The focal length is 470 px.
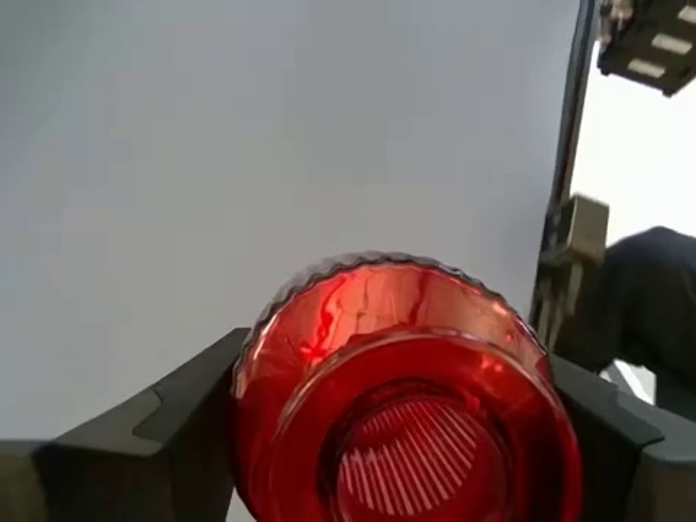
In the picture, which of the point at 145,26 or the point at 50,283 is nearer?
the point at 50,283

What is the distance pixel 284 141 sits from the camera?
380 millimetres

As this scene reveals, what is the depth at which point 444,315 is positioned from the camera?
2.85 inches

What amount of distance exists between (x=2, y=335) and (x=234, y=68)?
0.271 meters

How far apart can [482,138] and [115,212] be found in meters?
0.303

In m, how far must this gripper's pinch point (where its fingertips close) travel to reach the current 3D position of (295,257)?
0.244

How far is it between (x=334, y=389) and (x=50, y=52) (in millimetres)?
439

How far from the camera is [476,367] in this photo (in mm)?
69

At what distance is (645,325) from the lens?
71.7 cm

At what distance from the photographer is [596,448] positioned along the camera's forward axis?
2.64 inches

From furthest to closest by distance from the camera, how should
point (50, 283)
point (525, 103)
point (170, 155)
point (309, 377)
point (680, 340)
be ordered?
point (680, 340)
point (525, 103)
point (170, 155)
point (50, 283)
point (309, 377)

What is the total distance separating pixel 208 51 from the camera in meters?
0.398

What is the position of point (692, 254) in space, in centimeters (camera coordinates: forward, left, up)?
(72.3, -51.2, 1.0)

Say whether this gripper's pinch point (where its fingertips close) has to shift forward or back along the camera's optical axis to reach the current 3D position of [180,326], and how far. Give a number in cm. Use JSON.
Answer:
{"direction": "forward", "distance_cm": 21.0}

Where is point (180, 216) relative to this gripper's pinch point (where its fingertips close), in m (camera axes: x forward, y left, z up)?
(0.236, 0.130, 0.054)

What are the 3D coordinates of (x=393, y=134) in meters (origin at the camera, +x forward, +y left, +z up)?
(0.396, -0.037, 0.106)

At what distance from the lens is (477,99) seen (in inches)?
16.53

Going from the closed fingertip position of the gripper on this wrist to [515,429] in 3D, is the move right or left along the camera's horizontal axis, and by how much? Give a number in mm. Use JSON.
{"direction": "right", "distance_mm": 20}

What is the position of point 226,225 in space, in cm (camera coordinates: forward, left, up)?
(34.9, 9.2, 2.7)

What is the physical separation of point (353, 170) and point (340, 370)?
324mm

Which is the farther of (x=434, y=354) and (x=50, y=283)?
(x=50, y=283)

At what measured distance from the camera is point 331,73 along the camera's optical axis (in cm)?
40.7

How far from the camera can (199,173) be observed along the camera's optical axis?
14.16 inches

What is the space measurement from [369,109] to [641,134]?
1550mm

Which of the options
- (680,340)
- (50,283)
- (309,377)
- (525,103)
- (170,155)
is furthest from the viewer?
(680,340)

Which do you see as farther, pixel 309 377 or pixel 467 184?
pixel 467 184

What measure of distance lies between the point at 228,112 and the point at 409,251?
0.186 m
